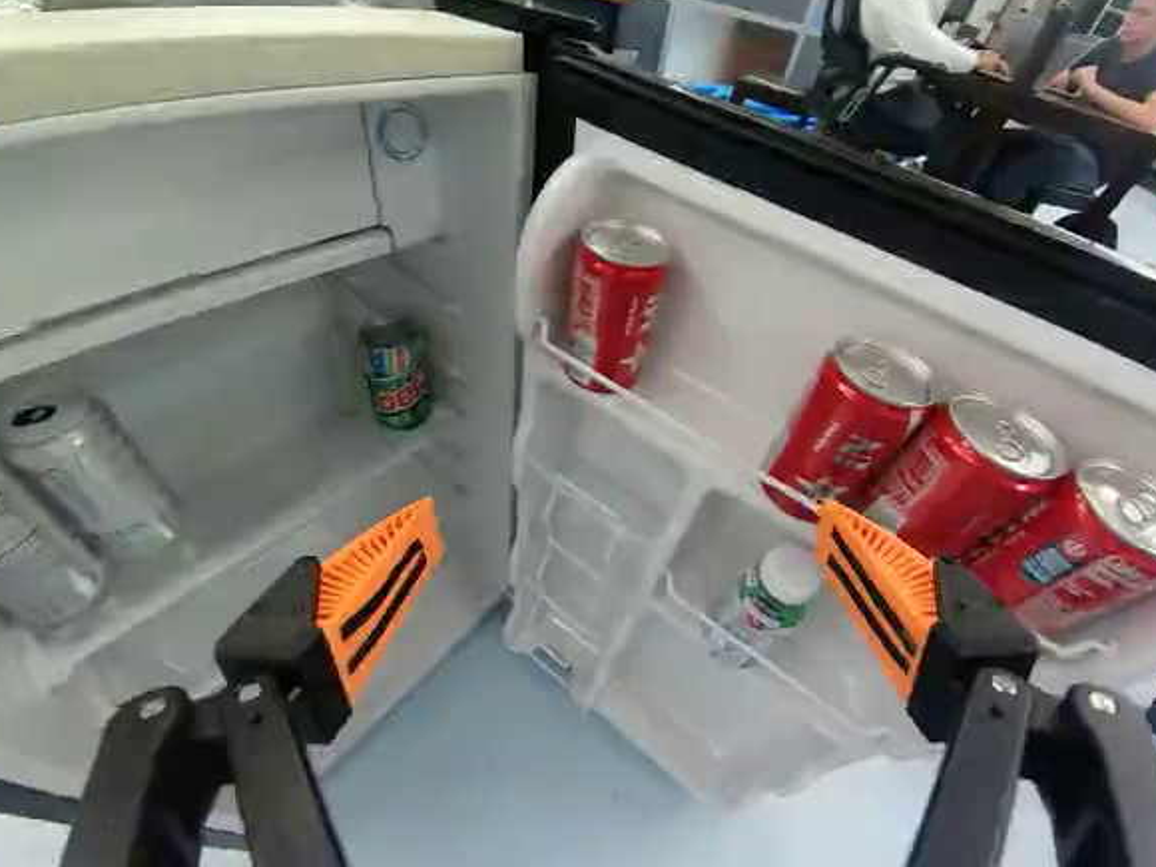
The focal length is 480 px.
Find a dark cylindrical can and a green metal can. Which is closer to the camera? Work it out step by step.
Dark cylindrical can: pixel (869, 397), depth ≈ 22.9 cm
Green metal can: pixel (395, 347), depth ≈ 47.1 cm
Compare the depths: 22.9 < 47.1
Closer to the camera: dark cylindrical can
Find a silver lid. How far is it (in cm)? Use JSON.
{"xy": [1005, 437], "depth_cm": 22.0}
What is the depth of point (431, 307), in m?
0.483
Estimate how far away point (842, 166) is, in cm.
23.4
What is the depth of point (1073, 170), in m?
2.004
